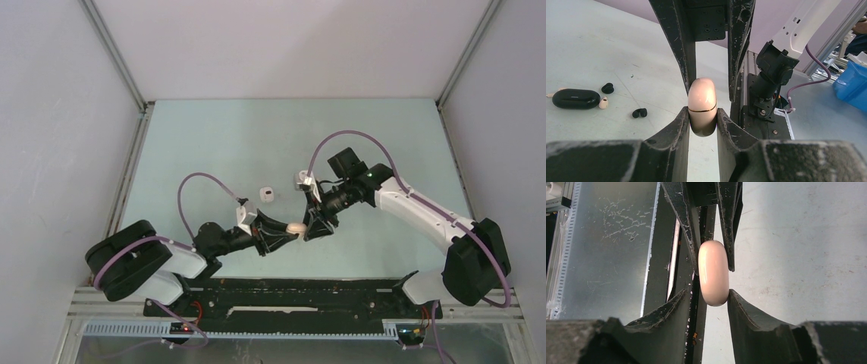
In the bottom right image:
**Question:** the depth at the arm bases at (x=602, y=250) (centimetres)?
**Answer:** 45.5 centimetres

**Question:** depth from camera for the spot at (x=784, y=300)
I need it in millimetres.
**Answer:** 261 millimetres

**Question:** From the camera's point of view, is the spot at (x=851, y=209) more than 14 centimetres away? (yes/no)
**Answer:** Yes

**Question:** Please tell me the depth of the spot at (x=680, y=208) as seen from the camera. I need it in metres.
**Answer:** 0.124 metres

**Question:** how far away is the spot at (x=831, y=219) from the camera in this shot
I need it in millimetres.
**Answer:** 248 millimetres

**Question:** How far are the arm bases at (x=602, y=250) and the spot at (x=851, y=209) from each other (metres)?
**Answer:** 0.554 metres

